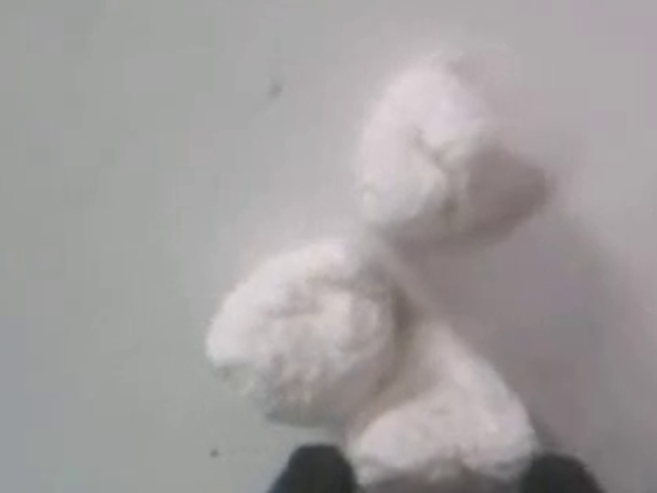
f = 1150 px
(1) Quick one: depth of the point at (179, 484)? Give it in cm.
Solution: The depth is 13.4 centimeters.
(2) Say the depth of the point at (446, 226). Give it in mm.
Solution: It's about 125 millimeters away.
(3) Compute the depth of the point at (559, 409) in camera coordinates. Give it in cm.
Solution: Approximately 12.6 centimeters.
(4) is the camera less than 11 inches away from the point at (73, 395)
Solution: yes
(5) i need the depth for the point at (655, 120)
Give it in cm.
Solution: Roughly 12.1 centimeters.
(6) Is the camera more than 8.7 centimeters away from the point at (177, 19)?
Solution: yes
